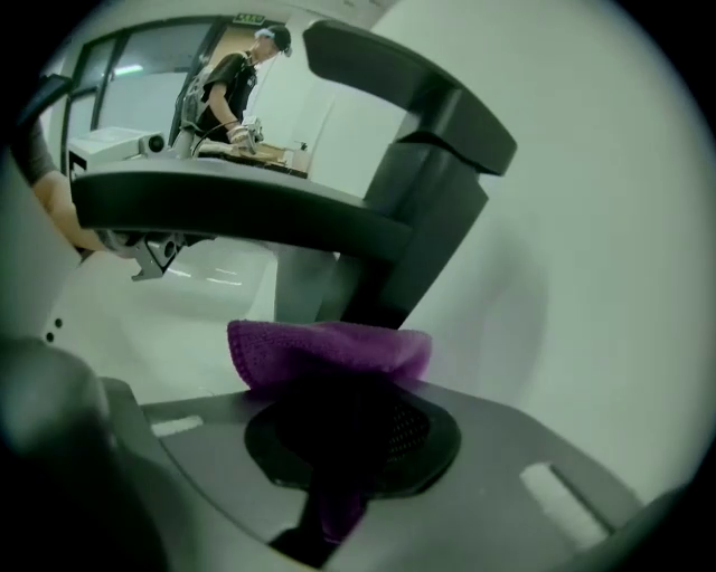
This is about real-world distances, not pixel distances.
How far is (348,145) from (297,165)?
63.9 centimetres

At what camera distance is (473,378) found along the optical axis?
0.286 feet

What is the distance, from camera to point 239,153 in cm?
55.1

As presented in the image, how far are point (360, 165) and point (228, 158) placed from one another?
68.5cm

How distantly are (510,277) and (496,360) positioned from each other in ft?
0.16

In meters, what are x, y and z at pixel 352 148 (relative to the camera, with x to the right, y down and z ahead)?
(-0.014, -0.312, 0.321)

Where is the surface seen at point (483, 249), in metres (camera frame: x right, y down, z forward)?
(0.079, -0.023, 0.091)

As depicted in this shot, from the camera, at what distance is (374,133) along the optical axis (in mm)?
243

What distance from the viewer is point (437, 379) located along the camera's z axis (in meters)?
0.11

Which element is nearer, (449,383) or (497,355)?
(497,355)

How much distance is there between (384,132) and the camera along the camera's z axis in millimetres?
215

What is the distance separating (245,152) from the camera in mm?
591

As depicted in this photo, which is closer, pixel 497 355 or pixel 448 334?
pixel 497 355

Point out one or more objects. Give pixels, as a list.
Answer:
- purple cloth (330, 349)
- black faucet (416, 212)

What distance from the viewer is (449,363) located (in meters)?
0.10

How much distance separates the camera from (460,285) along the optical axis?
4.11 inches

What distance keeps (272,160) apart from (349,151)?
55.4 centimetres

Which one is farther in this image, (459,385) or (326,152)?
(326,152)
